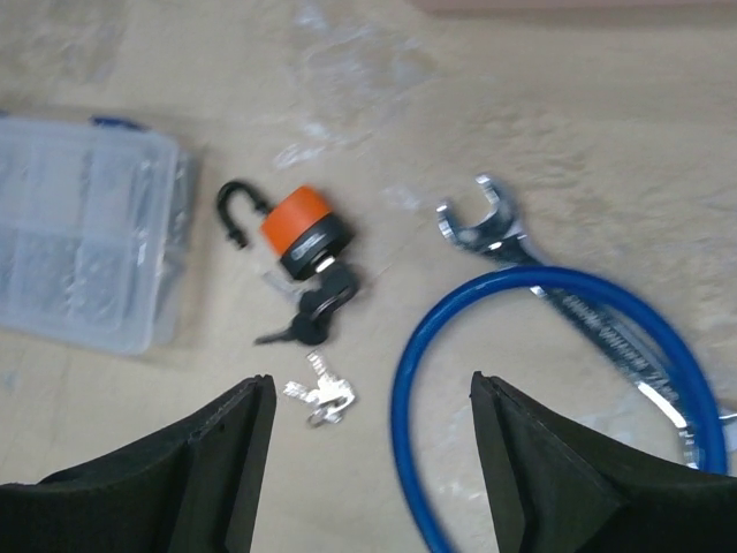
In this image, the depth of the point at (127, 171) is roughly 307mm.
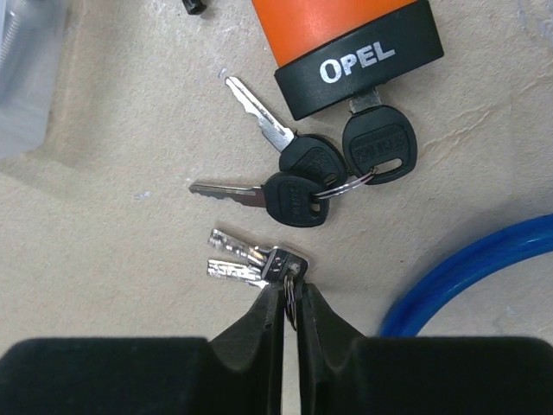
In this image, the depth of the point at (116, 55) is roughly 135mm.
